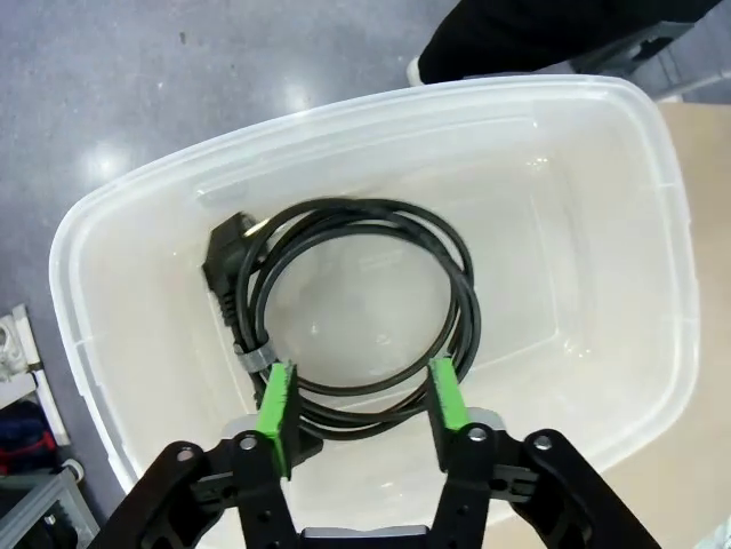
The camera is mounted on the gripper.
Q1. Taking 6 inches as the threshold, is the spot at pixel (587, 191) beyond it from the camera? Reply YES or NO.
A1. YES.

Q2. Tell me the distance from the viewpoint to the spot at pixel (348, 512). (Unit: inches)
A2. Approximately 11.7 inches.

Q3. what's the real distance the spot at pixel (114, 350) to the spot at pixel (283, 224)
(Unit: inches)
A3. Approximately 4.7 inches.

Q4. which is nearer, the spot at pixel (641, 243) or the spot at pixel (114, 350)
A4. The spot at pixel (114, 350).

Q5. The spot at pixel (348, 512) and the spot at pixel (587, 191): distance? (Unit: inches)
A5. Approximately 11.9 inches.

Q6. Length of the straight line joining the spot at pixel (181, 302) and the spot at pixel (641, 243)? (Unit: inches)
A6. Approximately 11.8 inches.

